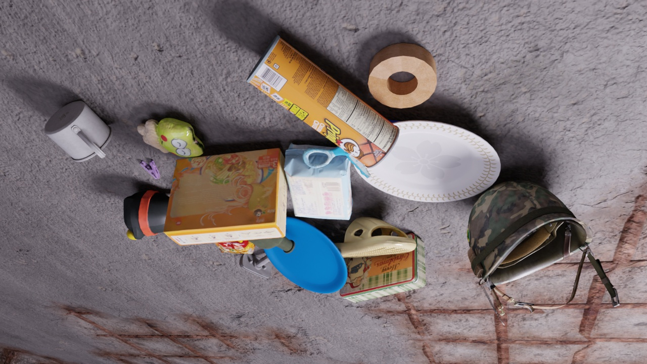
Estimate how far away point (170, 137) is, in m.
0.782
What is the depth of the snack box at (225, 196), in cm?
81.0
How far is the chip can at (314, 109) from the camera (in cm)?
65.3
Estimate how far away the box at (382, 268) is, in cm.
103.5
